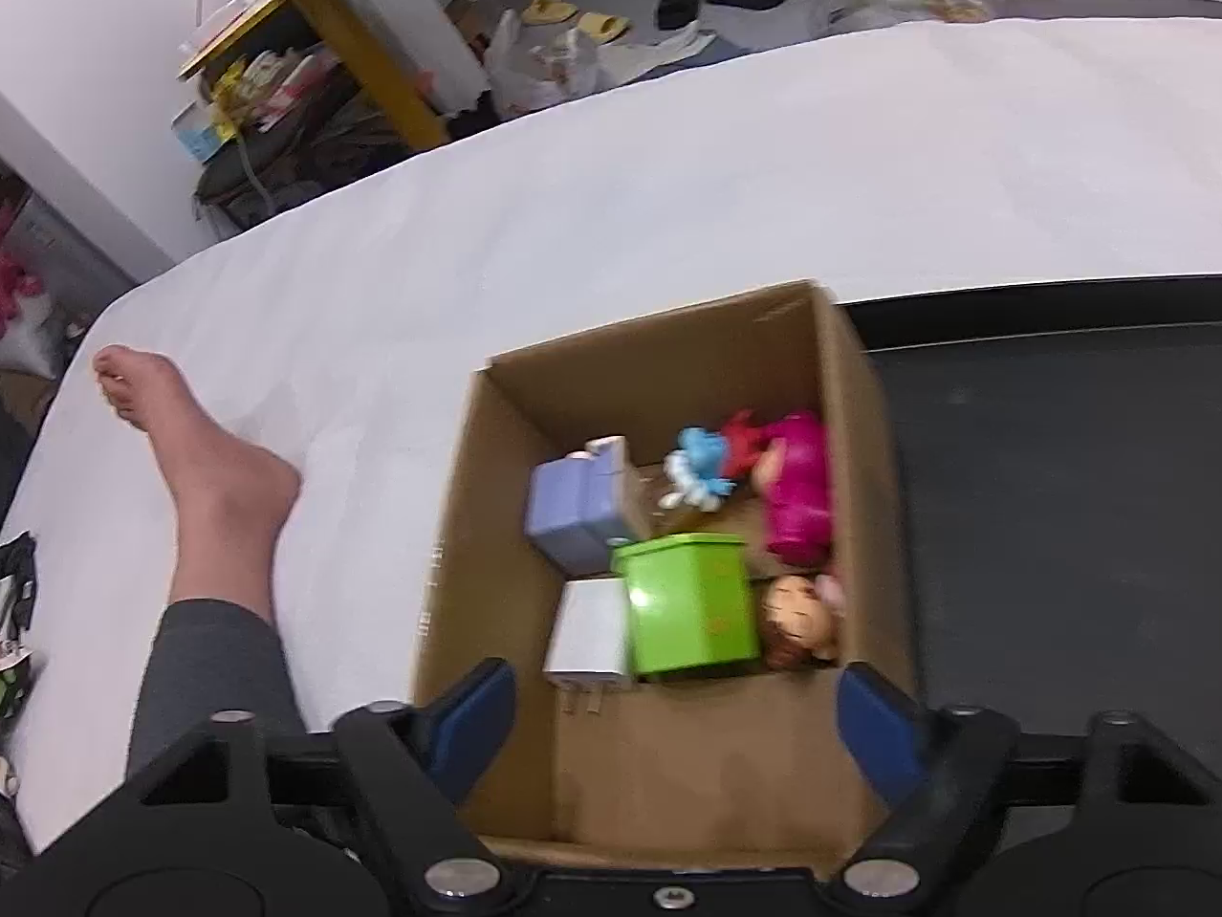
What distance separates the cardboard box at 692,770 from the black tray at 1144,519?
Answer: 21.4 centimetres
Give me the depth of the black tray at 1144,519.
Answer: 25.2 centimetres
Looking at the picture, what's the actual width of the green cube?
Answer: 4.5 centimetres
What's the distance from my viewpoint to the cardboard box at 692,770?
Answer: 27.0 centimetres
